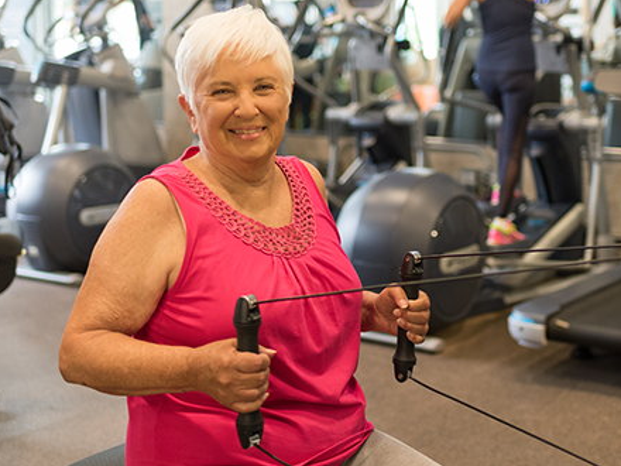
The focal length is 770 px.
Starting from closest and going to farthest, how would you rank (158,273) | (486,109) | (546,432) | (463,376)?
(158,273) → (546,432) → (463,376) → (486,109)

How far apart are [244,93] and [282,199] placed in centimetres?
23

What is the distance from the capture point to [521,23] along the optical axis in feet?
13.4

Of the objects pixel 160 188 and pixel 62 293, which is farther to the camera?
pixel 62 293

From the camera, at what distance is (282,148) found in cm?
556

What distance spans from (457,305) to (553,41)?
243cm

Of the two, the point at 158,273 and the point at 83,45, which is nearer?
the point at 158,273

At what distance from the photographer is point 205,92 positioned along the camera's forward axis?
1174 millimetres

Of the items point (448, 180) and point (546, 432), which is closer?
point (546, 432)

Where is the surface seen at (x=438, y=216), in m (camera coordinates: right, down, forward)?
(0.53, -0.07, 3.23)

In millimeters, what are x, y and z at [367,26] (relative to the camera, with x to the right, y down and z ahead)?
(343, -1245, 4649)

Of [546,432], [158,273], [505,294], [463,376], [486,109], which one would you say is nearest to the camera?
[158,273]

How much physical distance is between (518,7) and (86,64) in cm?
321

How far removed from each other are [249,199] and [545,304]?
210 centimetres

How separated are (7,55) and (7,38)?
1.74 ft

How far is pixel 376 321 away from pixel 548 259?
10.6 ft

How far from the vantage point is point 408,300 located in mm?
1247

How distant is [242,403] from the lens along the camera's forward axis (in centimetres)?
96

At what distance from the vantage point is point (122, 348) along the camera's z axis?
40.9 inches

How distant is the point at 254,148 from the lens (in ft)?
3.98

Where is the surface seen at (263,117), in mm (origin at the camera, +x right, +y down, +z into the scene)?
(-74, -180, 1203)

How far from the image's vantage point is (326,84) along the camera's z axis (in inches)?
253

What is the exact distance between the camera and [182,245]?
1130 millimetres
